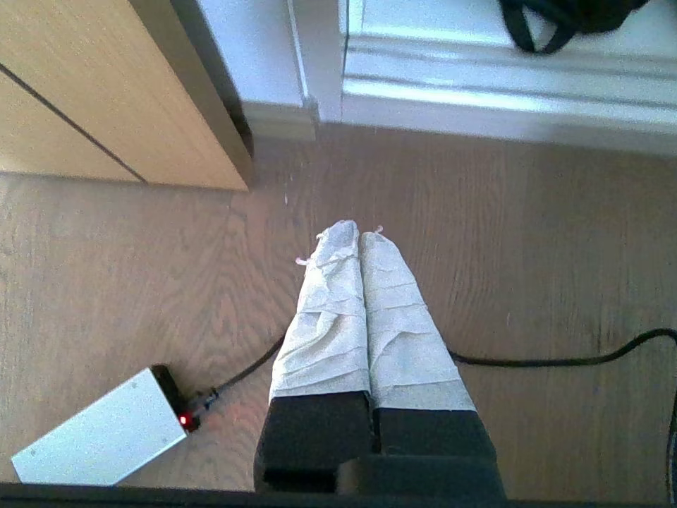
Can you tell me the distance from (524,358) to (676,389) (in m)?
0.200

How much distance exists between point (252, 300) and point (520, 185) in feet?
1.384

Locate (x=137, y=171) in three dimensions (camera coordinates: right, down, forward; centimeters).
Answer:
(-27.8, -11.3, 61.5)

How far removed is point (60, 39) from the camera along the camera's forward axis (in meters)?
0.328

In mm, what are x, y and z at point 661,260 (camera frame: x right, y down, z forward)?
(448, 9, 659)

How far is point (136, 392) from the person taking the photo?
1.887ft

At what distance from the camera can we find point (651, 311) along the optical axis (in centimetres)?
64.6

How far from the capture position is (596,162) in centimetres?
68.7

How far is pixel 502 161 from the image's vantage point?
688 millimetres

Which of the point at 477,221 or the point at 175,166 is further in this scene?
the point at 477,221

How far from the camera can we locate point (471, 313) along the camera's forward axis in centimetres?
64.6

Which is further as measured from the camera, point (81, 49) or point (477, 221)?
point (477, 221)

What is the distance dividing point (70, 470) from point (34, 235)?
0.348 metres

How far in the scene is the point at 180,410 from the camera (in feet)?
1.957

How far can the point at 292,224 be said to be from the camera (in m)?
0.671

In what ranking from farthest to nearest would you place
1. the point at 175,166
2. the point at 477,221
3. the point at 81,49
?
the point at 477,221
the point at 175,166
the point at 81,49

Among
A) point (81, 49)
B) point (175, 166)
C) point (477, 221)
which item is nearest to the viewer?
point (81, 49)

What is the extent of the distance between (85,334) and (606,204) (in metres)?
0.775

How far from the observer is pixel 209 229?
66.9 cm

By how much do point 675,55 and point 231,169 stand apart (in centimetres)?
60.8

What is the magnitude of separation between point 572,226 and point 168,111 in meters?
0.557

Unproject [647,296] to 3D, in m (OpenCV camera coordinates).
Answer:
(0.424, 0.059, 0.650)

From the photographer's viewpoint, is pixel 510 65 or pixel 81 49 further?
pixel 510 65
